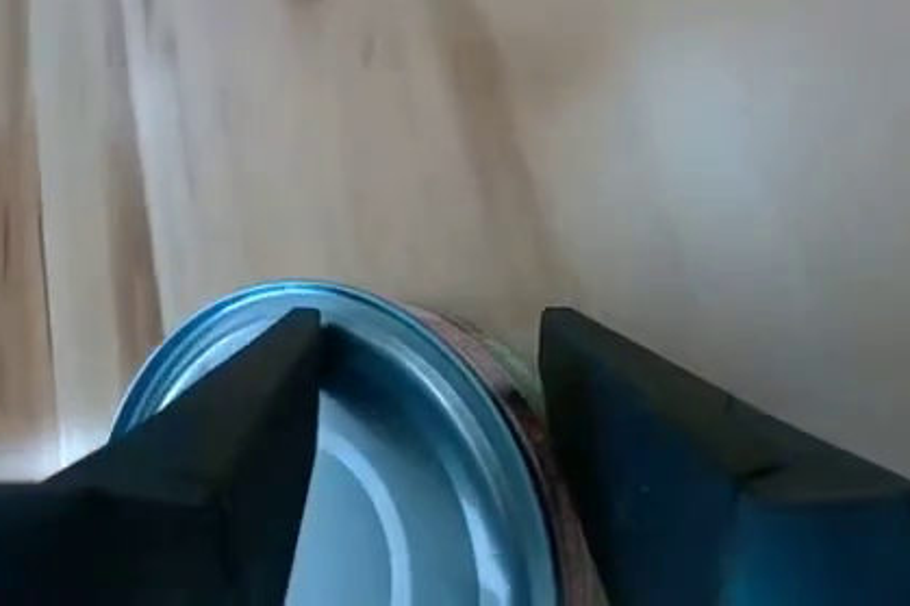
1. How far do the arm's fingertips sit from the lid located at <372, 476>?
approximately 0.023 m
